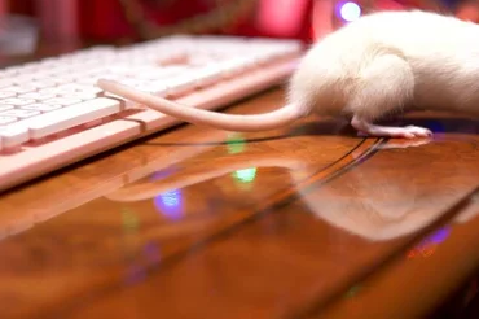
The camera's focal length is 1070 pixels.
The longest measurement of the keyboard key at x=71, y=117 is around 3.6 cm.
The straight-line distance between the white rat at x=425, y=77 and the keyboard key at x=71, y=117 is 14.7 cm.
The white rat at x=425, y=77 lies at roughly 45.9 cm from the camera.
